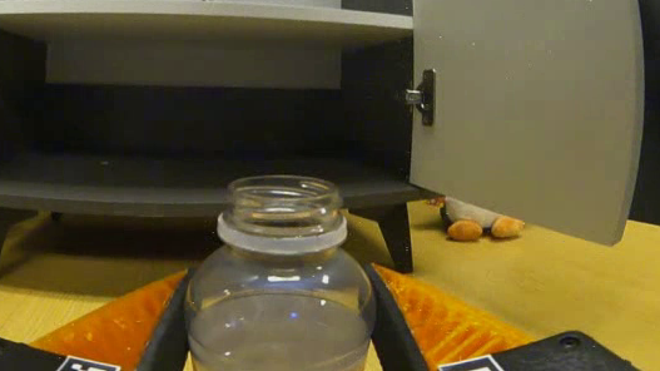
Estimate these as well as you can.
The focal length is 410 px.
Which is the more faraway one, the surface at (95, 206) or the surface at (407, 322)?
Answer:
the surface at (95, 206)
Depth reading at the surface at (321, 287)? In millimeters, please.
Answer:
117 millimeters
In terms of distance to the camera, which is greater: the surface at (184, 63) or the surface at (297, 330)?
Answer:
the surface at (184, 63)
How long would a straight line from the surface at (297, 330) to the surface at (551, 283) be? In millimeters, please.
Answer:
456 millimeters
